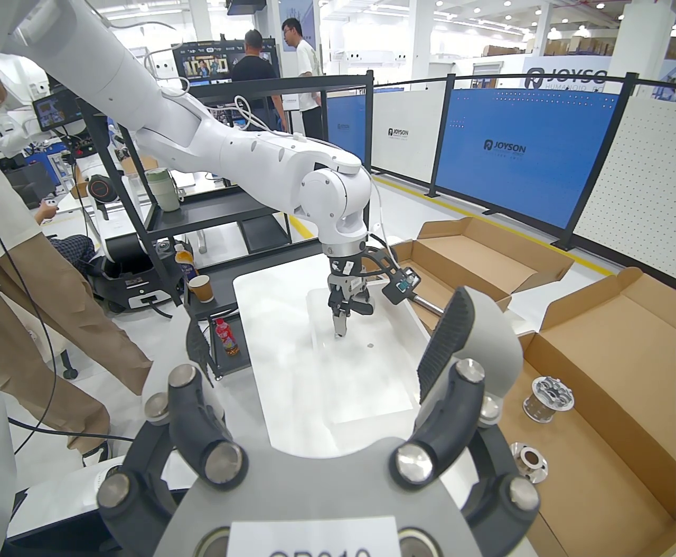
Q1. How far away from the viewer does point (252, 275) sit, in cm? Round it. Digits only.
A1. 73

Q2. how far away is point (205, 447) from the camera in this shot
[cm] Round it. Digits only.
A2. 6

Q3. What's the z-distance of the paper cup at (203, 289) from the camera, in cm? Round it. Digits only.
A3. 108

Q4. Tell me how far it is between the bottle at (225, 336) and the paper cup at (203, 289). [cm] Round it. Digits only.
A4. 25

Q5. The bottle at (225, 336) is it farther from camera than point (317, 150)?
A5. Yes.

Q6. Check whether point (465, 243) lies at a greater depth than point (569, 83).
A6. No.

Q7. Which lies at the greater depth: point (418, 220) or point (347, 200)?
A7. point (418, 220)

